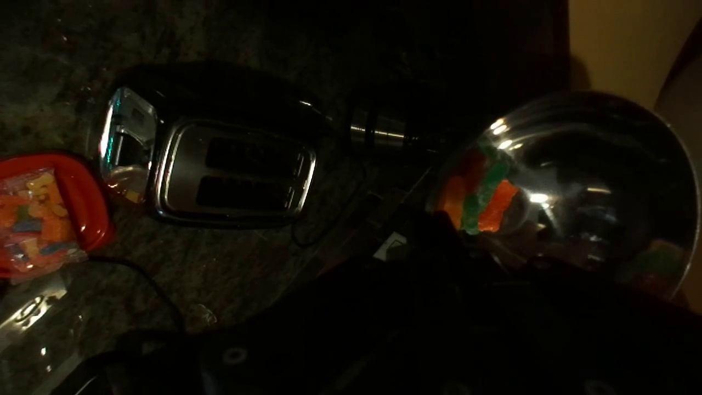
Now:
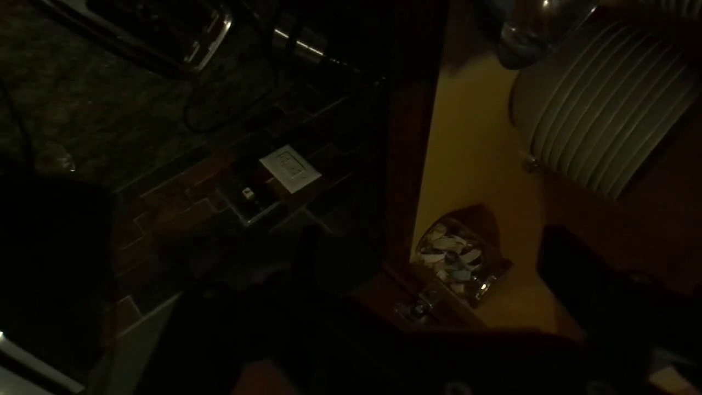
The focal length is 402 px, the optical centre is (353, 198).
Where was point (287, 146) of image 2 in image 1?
[394, 233]
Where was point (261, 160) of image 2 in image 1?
[375, 255]
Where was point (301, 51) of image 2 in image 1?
[381, 139]
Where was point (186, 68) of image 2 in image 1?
[288, 213]
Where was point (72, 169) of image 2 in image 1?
[215, 320]
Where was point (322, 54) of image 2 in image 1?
[403, 136]
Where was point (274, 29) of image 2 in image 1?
[350, 127]
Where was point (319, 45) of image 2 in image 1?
[398, 128]
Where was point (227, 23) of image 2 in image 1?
[313, 158]
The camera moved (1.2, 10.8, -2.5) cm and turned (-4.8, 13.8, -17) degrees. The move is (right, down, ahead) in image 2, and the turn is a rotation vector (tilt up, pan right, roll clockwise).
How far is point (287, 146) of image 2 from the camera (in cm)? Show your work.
In image 1: (394, 233)
Lens distortion: small
With the camera's turn undone = (394, 233) rotated by (4.8, -13.8, 17) degrees = (291, 196)
Parallax in y = 196 - 146 = 50 px
Pixels from centre = 196 - 198 = -2 px
Depth = (focal length * move down - pixels from centre * move ahead) / parallax = (402 * 10.8 - (-2) * (-2.5)) / 50 = (4341.6 - 5) / 50 = 4336.6 / 50 = 86.7 cm
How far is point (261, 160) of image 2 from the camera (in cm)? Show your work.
In image 1: (375, 255)
Lens distortion: small
With the camera's turn undone = (375, 255) rotated by (4.8, -13.8, 17) degrees = (266, 212)
Parallax in y = 212 - 160 = 52 px
Pixels from centre = 212 - 198 = 14 px
Depth = (focal length * move down - pixels from centre * move ahead) / parallax = (402 * 10.8 - 14 * (-2.5)) / 52 = (4341.6 - (-35)) / 52 = 4376.6 / 52 = 84.2 cm
